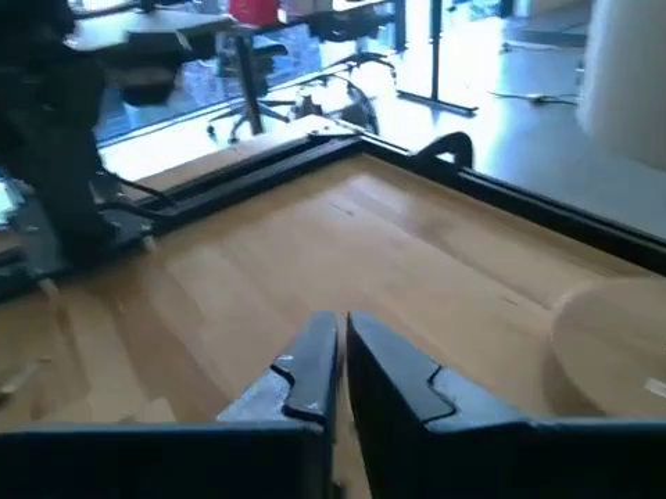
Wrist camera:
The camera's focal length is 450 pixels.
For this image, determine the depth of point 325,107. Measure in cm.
It's roughly 315.6 centimeters from the lens.
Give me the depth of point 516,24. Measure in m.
That's 4.382 meters.
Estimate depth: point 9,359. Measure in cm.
I'd say 35.8 centimeters.
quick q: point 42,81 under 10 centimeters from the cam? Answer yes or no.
no
